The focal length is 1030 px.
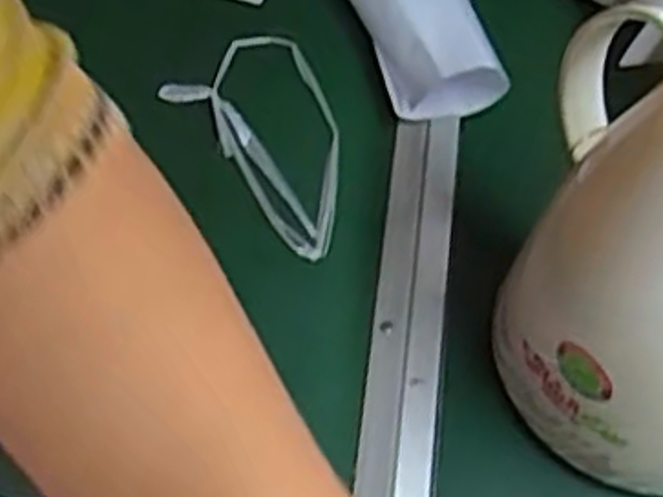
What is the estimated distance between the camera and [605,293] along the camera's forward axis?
0.50 m

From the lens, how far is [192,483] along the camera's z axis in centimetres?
29.1

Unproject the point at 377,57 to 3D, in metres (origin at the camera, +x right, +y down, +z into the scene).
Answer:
(0.030, -0.130, 0.687)

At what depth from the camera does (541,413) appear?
566mm

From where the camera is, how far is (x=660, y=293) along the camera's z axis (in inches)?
18.15

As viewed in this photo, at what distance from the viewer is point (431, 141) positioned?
2.244ft

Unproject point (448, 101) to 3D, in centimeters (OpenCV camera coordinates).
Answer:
(7.5, -9.7, 66.9)

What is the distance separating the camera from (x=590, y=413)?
0.53m

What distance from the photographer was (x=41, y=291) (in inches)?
12.08

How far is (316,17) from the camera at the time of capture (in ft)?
2.32

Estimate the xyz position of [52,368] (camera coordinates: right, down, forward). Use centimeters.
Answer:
(-8.4, 3.5, 30.7)

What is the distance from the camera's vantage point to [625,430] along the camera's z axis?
52.3 cm
